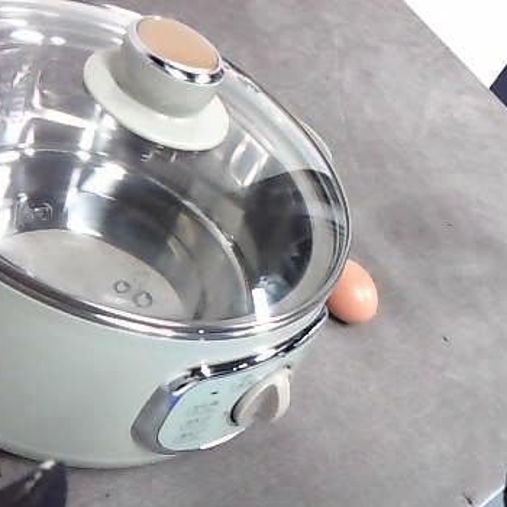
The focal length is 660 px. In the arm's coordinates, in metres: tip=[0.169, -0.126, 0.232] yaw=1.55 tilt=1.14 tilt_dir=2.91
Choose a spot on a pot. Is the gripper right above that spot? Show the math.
Pot: at (91, 267)
Where the gripper would land: below the image
Offset right in the image ≈ -0.048 m
Offset up in the image ≈ 0.267 m
Image right, in the arm's axes = (cos(yaw), sin(yaw)) = (cos(1.55), sin(1.55)) = (0.021, 1.000)
Image up, in the arm's axes = (-sin(yaw), cos(yaw)) = (-1.000, 0.021)
Move = offset right × image right + offset up × image up = -0.048 × (0.021, 1.000) + 0.267 × (-1.000, 0.021) = (-0.268, -0.042) m
Goal = tip + move = (0.169, -0.126) + (-0.268, -0.042) = (-0.099, -0.168) m
Distance to move = √((-0.268)² + (-0.042)²) = 0.271 m
Lined up (within 0.02 m)? 0.271 ≥ 0.02, so no
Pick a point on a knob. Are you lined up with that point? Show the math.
Knob: at (265, 401)
Where the gripper would land: below the image
Offset right in the image ≈ 0.052 m
Offset up in the image ≈ 0.137 m
Image right, in the arm's axes = (cos(yaw), sin(yaw)) = (cos(1.55), sin(1.55)) = (0.021, 1.000)
Image up, in the arm's axes = (-sin(yaw), cos(yaw)) = (-1.000, 0.021)
Move = offset right × image right + offset up × image up = 0.052 × (0.021, 1.000) + 0.137 × (-1.000, 0.021) = (-0.136, 0.055) m
Goal = tip + move = (0.169, -0.126) + (-0.136, 0.055) = (0.033, -0.071) m
Distance to move = √((-0.136)² + 0.055²) = 0.147 m
Lined up (within 0.02 m)? 0.147 ≥ 0.02, so no
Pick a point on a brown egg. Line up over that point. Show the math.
Brown egg: at (355, 300)
Where the gripper would land: below the image
Offset right in the image ≈ 0.152 m
Offset up in the image ≈ 0.316 m
Image right, in the arm's axes = (cos(yaw), sin(yaw)) = (cos(1.55), sin(1.55)) = (0.021, 1.000)
Image up, in the arm's axes = (-sin(yaw), cos(yaw)) = (-1.000, 0.021)
Move = offset right × image right + offset up × image up = 0.152 × (0.021, 1.000) + 0.316 × (-1.000, 0.021) = (-0.313, 0.159) m
Goal = tip + move = (0.169, -0.126) + (-0.313, 0.159) = (-0.144, 0.033) m
Distance to move = √((-0.313)² + 0.159²) = 0.351 m
Lined up already (within 0.02 m)? 0.351 ≥ 0.02, so no
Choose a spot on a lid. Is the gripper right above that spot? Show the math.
Lid: at (223, 216)
Where the gripper would land: below the image
Offset right in the image ≈ 0.021 m
Offset up in the image ≈ 0.284 m
Image right, in the arm's axes = (cos(yaw), sin(yaw)) = (cos(1.55), sin(1.55)) = (0.021, 1.000)
Image up, in the arm's axes = (-sin(yaw), cos(yaw)) = (-1.000, 0.021)
Move = offset right × image right + offset up × image up = 0.021 × (0.021, 1.000) + 0.284 × (-1.000, 0.021) = (-0.284, 0.027) m
Goal = tip + move = (0.169, -0.126) + (-0.284, 0.027) = (-0.115, -0.099) m
Distance to move = √((-0.284)² + 0.027²) = 0.285 m
Lined up (within 0.02 m)? 0.285 ≥ 0.02, so no
